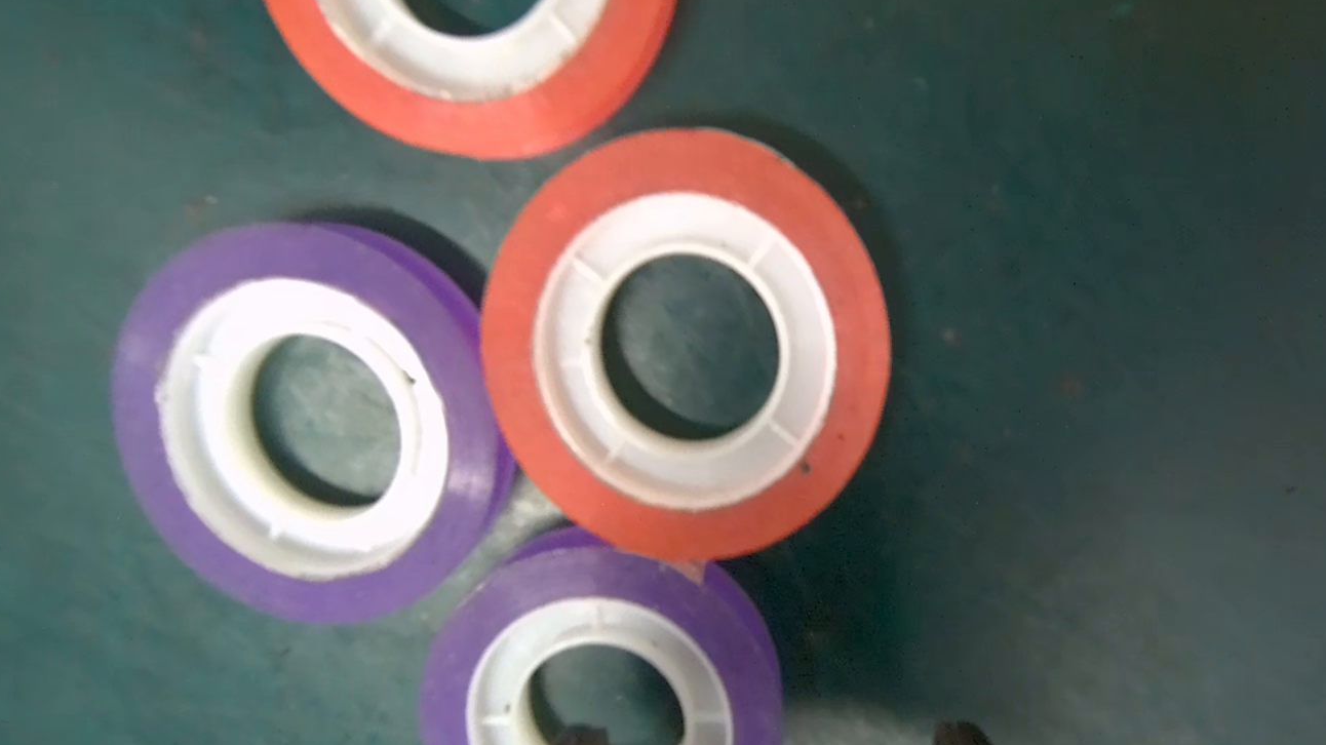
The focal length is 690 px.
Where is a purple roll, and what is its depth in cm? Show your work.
Position in the image: (311, 560)
Endpoints: (262, 226), (353, 621)
Size in the image = √((353 - 262)² + (621 - 226)²) = 405 px
True size ≈ 5.4 cm
Distance from the camera = focal length × true size / size in the image = 690 × 5.4 / 405 = 9.2 cm
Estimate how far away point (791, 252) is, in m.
0.092
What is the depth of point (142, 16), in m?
0.095
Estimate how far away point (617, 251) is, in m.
0.095
